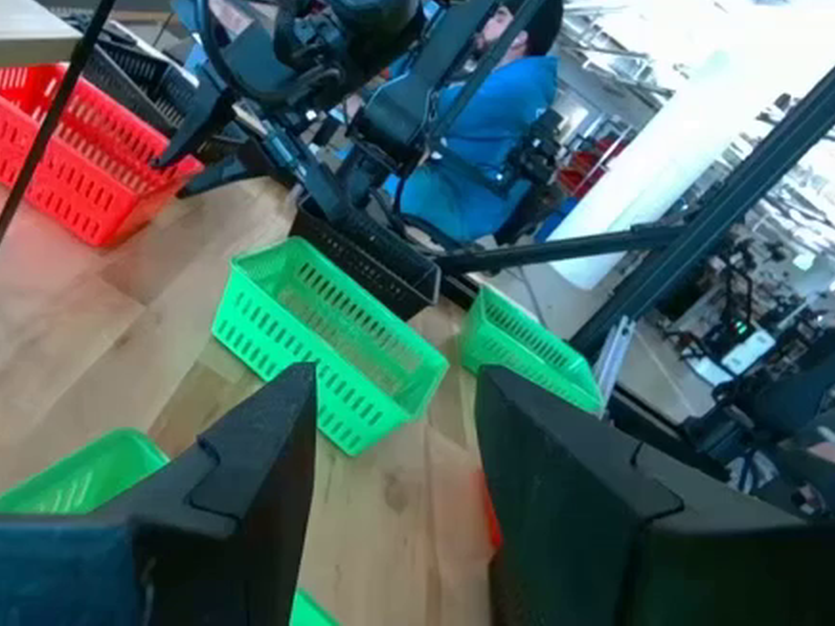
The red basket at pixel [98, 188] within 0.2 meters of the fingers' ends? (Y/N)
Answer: N
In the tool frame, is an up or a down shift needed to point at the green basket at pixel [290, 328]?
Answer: down
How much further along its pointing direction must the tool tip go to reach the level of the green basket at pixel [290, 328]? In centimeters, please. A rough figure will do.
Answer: 26 centimeters
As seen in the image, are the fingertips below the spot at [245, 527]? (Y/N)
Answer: N
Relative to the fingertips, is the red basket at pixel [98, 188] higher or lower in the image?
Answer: higher
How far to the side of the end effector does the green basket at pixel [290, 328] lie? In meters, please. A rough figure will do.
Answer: 0.05 meters to the left
